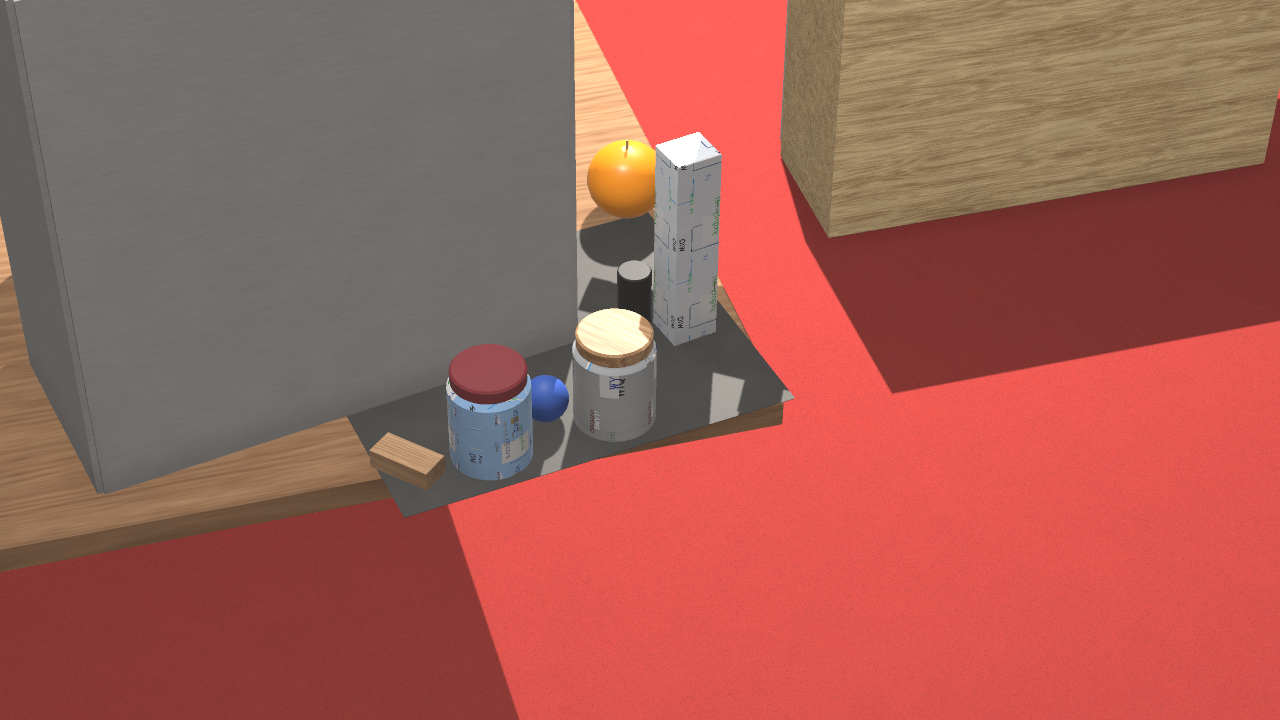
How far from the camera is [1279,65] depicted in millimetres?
3457

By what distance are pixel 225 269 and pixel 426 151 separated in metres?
0.20

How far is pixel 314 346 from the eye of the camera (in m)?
2.12

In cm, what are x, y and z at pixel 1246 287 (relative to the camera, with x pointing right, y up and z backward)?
(84.5, 10.1, -334.3)

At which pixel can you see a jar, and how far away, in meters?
[614,375], 2.105 meters

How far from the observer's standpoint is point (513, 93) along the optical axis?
2064 millimetres

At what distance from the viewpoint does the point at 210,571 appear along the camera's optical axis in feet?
9.51

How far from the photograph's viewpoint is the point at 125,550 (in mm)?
2925

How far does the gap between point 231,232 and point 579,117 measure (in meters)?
0.64

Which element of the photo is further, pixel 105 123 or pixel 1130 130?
pixel 1130 130

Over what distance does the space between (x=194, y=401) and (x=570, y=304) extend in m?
0.37

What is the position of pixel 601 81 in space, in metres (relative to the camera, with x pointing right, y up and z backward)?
(-0.042, 0.304, -2.621)

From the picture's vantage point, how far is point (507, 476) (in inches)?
83.30

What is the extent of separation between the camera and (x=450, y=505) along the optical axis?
2.99 metres

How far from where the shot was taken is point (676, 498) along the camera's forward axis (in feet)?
9.85

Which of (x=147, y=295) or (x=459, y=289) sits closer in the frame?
(x=147, y=295)

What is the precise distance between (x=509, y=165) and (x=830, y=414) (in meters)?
1.11

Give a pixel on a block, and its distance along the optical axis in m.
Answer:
(407, 461), 2.111 m

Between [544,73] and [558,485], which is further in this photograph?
[558,485]
